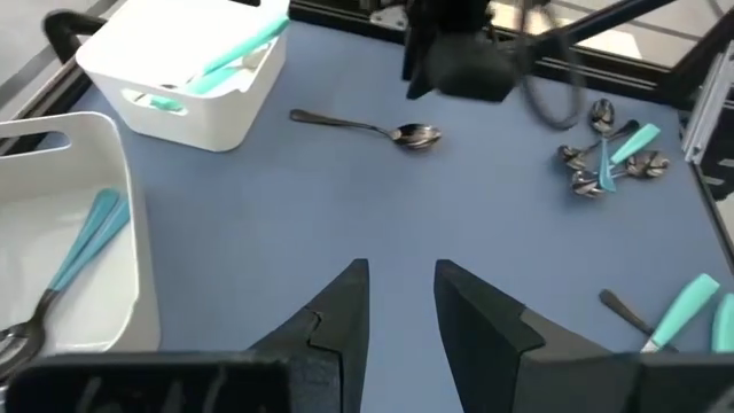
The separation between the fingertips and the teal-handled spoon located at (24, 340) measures 30.0 centimetres.
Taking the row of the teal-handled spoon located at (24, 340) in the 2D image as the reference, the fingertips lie above it.
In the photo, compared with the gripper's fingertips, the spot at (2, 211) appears higher.
